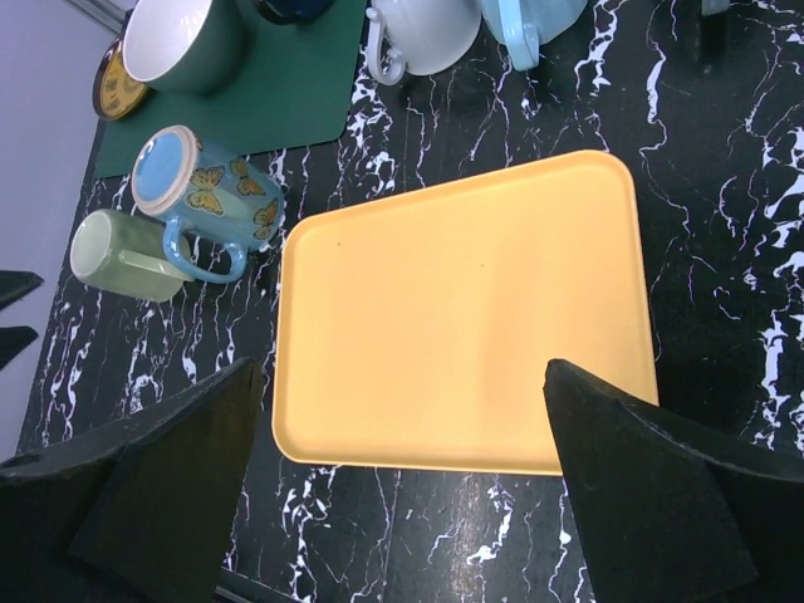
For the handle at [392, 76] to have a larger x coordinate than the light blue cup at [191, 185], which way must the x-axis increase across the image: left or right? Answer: right
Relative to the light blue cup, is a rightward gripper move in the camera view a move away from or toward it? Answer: away from
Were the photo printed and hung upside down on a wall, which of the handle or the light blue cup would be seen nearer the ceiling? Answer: the light blue cup
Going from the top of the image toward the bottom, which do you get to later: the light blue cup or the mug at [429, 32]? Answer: the light blue cup
